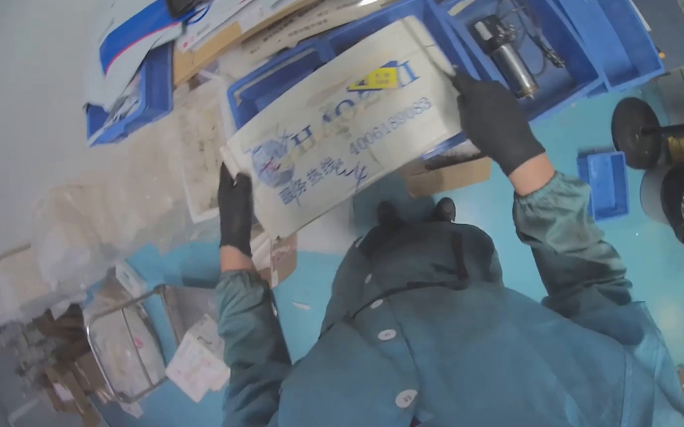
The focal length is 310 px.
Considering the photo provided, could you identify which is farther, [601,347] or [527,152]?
[527,152]

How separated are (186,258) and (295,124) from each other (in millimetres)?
1619

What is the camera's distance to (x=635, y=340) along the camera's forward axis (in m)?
0.14

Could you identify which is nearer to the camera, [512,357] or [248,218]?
[512,357]

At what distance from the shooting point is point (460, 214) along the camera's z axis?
1295mm

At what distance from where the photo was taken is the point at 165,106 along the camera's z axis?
50.0 centimetres

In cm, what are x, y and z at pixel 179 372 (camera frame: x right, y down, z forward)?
(-63.8, 58.5, 92.3)

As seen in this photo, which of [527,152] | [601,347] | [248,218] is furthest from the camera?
[248,218]

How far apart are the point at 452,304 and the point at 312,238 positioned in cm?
122.6

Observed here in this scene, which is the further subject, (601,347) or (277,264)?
(277,264)

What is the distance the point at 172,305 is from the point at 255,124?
164.1cm

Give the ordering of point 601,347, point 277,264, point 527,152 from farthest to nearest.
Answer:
point 277,264 > point 527,152 > point 601,347

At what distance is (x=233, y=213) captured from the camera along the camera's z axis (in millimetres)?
462

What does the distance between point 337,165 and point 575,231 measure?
1.095ft

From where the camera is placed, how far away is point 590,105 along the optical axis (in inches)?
41.62

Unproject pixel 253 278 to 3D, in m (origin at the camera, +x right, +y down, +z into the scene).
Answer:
(-0.134, 0.095, 0.439)

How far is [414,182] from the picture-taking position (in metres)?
1.10

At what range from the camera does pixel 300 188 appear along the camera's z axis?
0.47 m

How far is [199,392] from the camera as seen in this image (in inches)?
37.26

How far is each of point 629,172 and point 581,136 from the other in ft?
1.13

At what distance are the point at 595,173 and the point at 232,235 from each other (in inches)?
59.09

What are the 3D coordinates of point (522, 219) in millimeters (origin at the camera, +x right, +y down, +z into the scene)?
(200, 7, 299)

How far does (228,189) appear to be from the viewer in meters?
0.47
